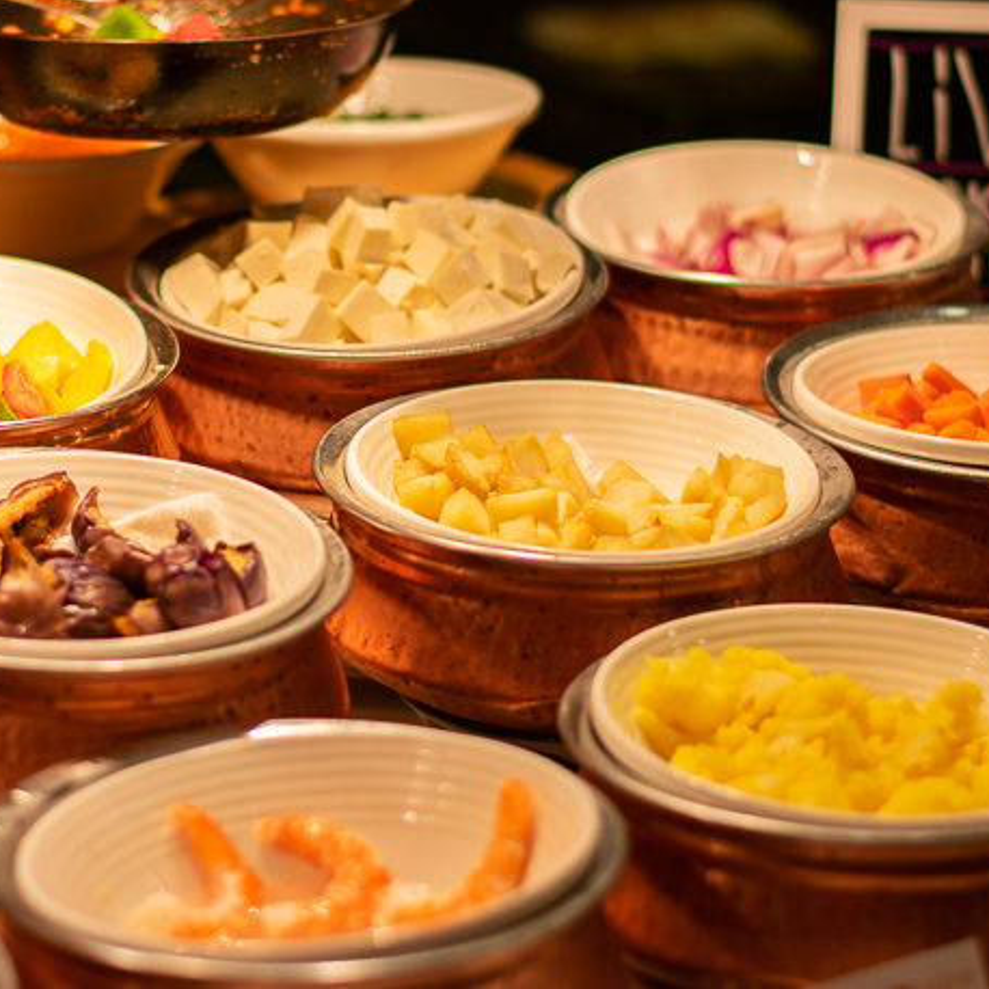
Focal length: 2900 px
Query: does the hammered copper bowl located at x=29, y=687 sit further than 40 cm away from the lens
Result: Yes.
Query: which one is more distant the white serving bowl located at x=268, y=774 or pixel x=808, y=378
Result: Pixel x=808, y=378.
Query: Give an estimate of the distance between the cooked shrimp located at x=489, y=866 and the hammered copper bowl located at x=29, y=687.
Result: Roughly 17.4 cm.
Query: How far is pixel x=808, y=378 to the copper pot located at x=864, y=882?
Result: Roughly 44.5 cm.
Query: Is the gap between the camera and the cooked shrimp located at x=489, y=866 smaller than 40 cm?
Result: No.
Query: distance camera the copper pot located at x=864, y=882
Result: Roughly 94.3 cm.
Query: i need the depth for pixel x=590, y=728
Result: Roughly 100.7 cm.
Query: Tell me the distance between the camera and pixel x=495, y=681.
Result: Roughly 112.8 cm.
